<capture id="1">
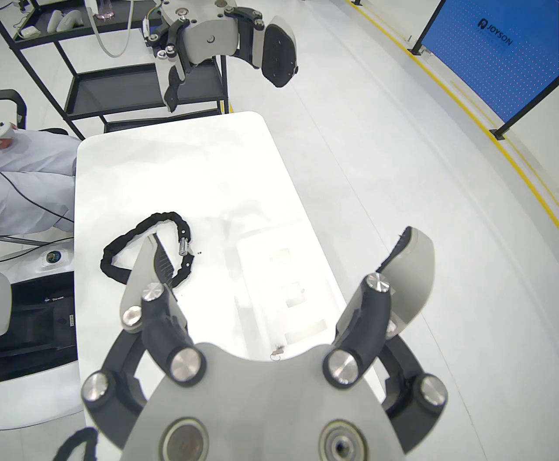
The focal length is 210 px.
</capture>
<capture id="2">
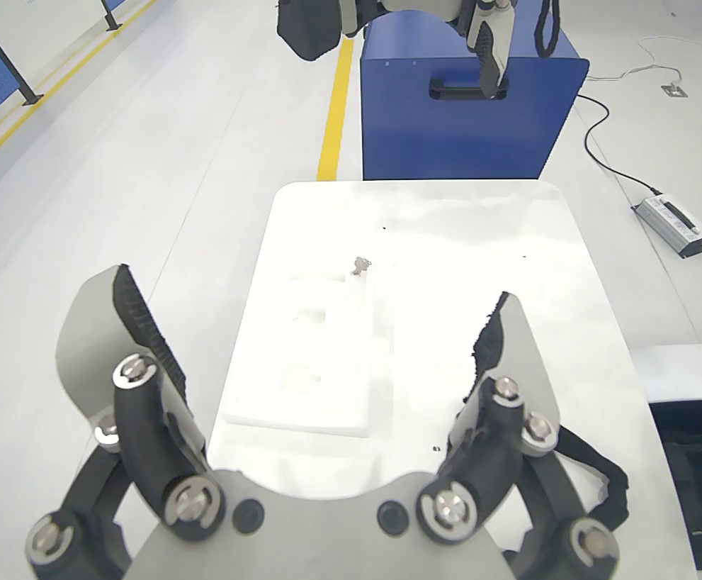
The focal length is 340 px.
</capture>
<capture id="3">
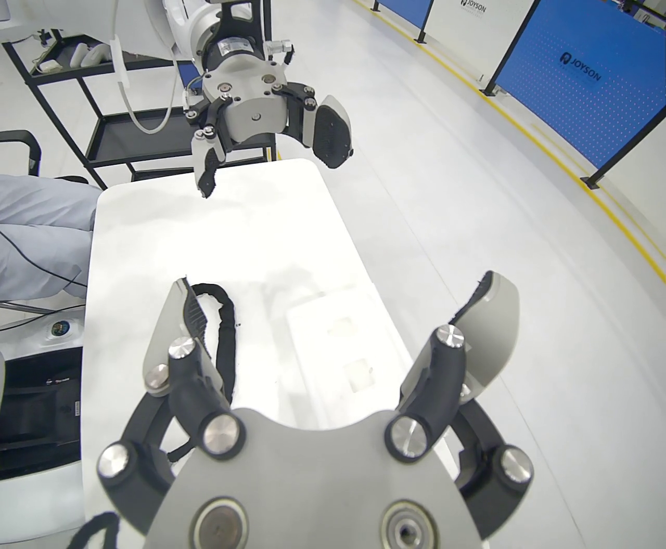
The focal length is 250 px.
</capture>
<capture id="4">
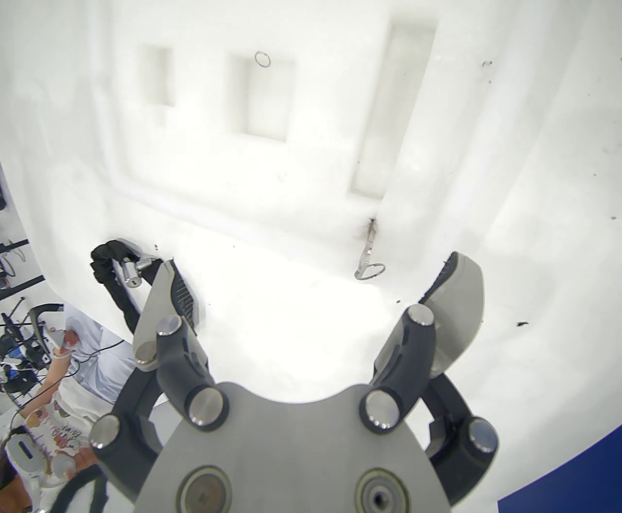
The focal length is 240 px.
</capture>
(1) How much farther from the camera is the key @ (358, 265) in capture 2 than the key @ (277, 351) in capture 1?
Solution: 15.3 centimetres
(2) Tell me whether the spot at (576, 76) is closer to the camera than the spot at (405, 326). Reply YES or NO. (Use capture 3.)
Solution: NO
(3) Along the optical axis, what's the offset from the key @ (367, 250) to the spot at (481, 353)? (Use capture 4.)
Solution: about 4.5 centimetres
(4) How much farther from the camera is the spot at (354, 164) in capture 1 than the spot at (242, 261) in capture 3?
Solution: 93.7 centimetres
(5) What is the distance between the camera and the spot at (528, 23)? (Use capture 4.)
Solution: about 8.6 centimetres
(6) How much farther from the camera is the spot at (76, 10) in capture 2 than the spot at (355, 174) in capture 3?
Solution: 98.9 centimetres
